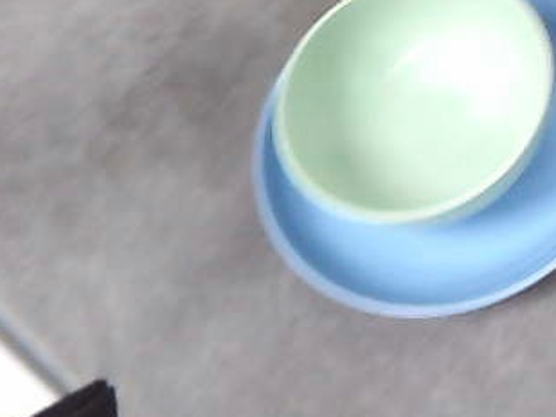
depth from camera for the surface at x=470, y=362
A) 37 cm B) 17 cm
A

camera distance: the surface at x=285, y=212 less than the surface at x=218, y=115?
A) No B) Yes
B

What distance is the surface at x=351, y=295 from the camera at?
A) 58 cm B) 39 cm C) 26 cm
B

